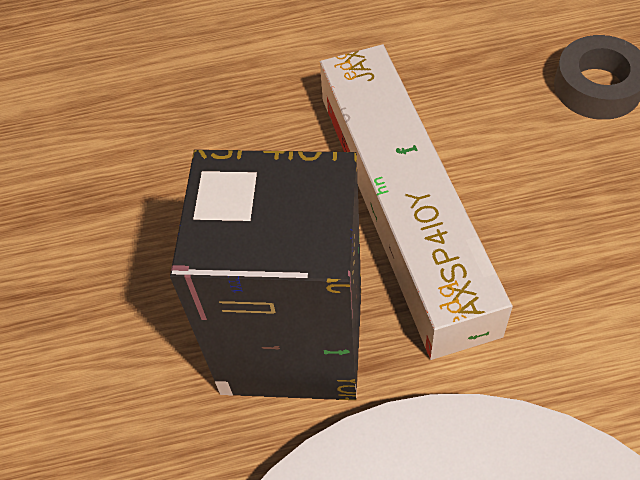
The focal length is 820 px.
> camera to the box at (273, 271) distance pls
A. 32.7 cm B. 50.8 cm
A
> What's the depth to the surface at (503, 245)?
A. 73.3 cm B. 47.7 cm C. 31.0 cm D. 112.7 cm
B
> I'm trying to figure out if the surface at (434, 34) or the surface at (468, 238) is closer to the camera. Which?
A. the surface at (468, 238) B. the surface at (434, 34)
A
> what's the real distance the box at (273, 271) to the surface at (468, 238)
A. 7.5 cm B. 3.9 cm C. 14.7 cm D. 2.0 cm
C
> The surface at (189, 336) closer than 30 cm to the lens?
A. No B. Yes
A
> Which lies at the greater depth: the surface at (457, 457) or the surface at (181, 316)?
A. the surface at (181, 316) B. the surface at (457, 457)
A
